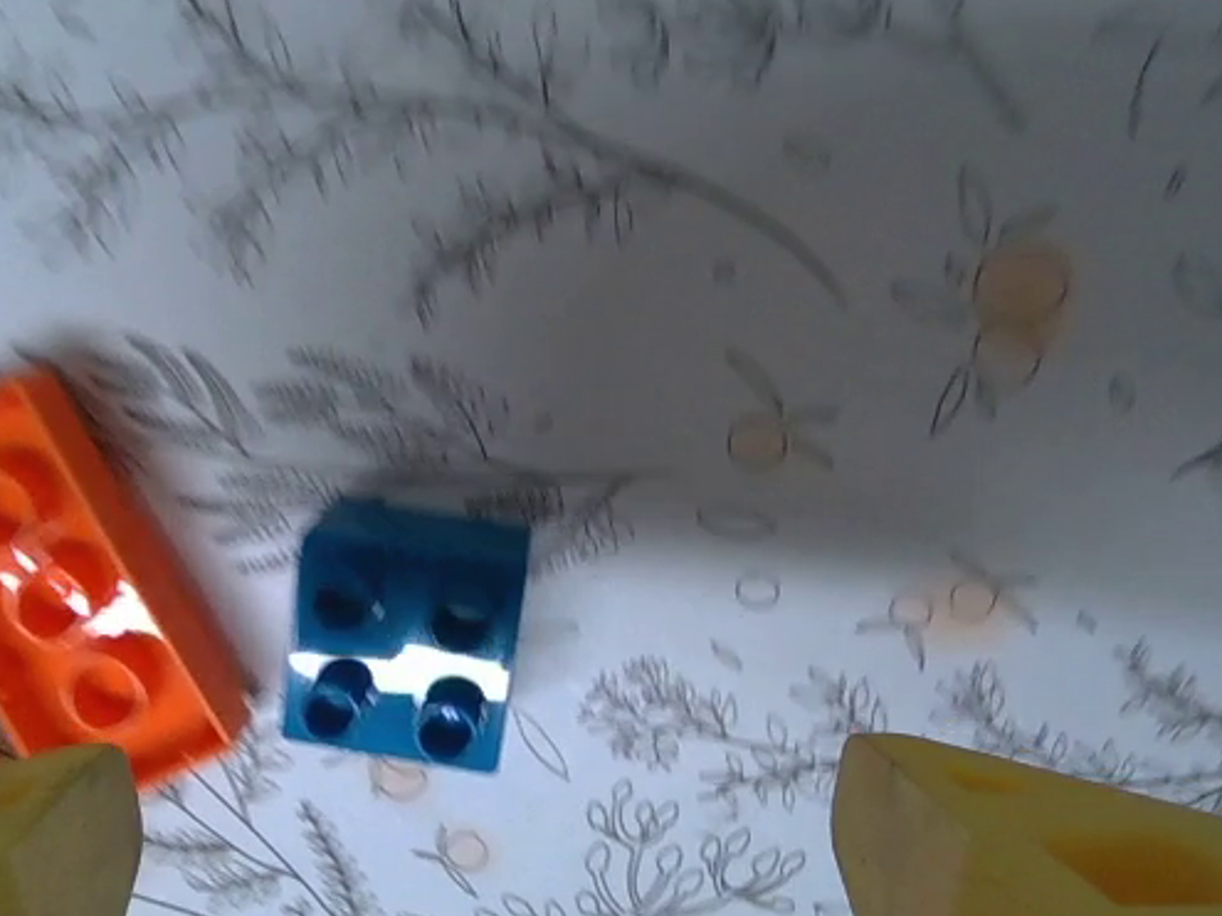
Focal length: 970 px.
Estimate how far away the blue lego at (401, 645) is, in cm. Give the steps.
Physical size ≈ 3.5 cm
Edge pixels: (385, 754), (421, 512)
Apparent size = √((421 − 385)² + (754 − 512)²) = 245 px
Distance from the camera = focal length × physical size ÷ apparent size = 970 × 3.5 ÷ 245 = 13.9 cm
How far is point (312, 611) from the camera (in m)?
0.131
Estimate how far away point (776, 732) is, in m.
0.149
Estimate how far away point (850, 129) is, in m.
0.134
